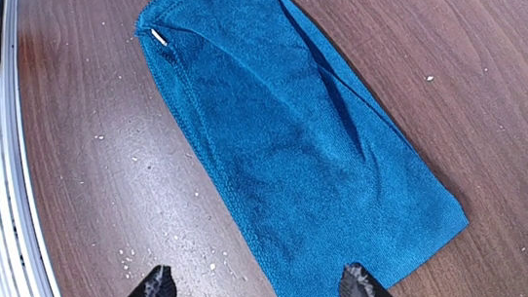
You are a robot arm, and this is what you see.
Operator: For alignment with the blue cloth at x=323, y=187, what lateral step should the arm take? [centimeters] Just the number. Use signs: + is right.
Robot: +5.0
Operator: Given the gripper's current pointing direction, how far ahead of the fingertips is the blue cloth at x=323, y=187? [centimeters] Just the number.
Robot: 12.5
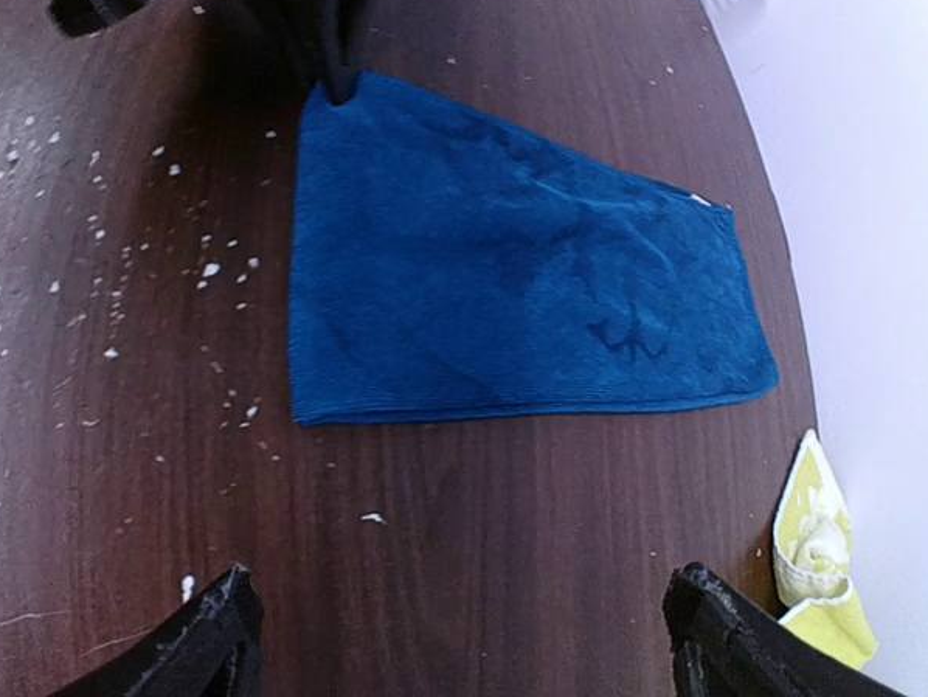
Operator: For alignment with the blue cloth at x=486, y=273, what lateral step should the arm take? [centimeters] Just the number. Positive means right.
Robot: +1.0
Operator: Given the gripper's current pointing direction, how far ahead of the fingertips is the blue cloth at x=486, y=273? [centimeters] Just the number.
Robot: 14.5
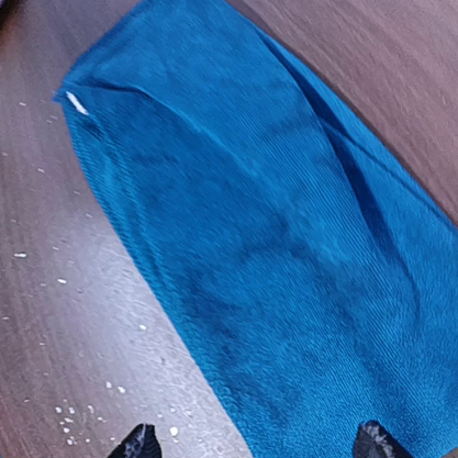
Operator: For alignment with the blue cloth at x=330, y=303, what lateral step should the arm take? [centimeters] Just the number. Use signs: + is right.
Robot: +3.3
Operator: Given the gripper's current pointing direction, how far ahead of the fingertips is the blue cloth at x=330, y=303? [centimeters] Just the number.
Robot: 7.7
